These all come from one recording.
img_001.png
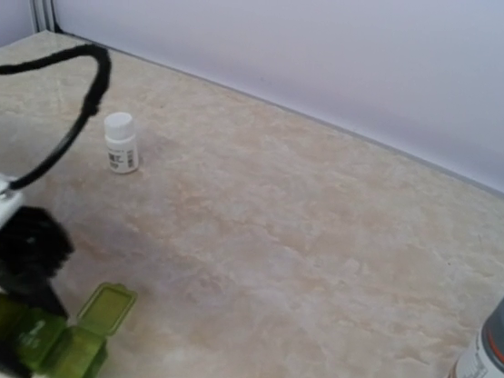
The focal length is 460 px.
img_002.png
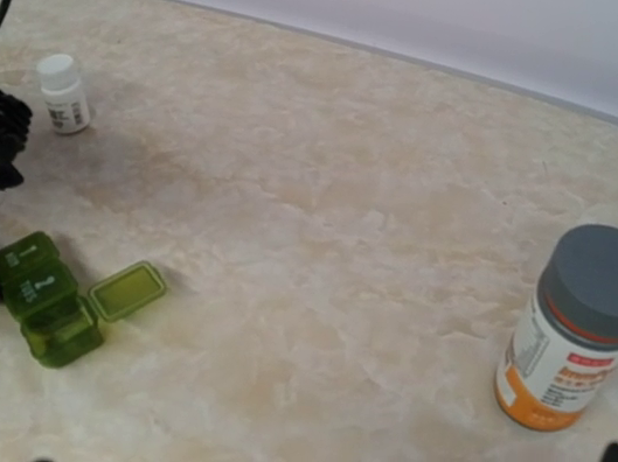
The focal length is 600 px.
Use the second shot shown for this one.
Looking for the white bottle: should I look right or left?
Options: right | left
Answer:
left
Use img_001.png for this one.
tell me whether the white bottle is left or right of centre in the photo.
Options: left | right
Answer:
left
